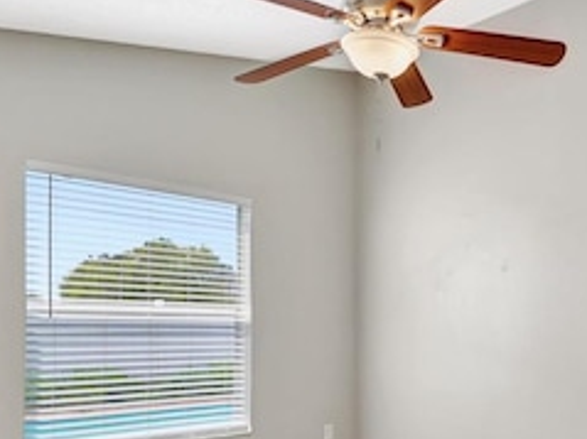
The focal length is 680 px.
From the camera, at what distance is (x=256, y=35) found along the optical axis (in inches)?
166

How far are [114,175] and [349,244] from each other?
5.79 feet

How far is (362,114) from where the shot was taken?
17.5ft

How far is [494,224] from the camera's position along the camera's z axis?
14.0 feet

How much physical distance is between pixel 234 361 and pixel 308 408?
0.67 metres

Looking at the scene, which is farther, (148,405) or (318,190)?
(318,190)

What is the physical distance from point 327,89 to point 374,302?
5.27 ft

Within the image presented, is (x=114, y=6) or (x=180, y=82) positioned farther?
(x=180, y=82)

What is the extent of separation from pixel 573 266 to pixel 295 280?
1.98 meters

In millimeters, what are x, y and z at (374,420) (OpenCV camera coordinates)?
(616, 1518, 4928)

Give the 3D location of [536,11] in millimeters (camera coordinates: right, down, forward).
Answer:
(1491, -1246, 4139)

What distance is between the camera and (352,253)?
522 cm

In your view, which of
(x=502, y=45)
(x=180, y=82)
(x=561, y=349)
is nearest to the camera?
(x=502, y=45)

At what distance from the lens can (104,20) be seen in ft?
13.0

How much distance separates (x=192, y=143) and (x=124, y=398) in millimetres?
1633

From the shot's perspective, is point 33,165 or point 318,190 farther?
point 318,190

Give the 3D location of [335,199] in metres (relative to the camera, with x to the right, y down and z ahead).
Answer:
(0.35, -0.12, 5.19)

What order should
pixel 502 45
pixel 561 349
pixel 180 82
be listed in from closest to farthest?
pixel 502 45 < pixel 561 349 < pixel 180 82

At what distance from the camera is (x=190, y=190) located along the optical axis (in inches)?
179

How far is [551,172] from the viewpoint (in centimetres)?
395

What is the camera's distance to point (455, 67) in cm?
461

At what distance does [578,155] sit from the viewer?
3818 mm

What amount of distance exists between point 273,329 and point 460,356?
1.31 metres
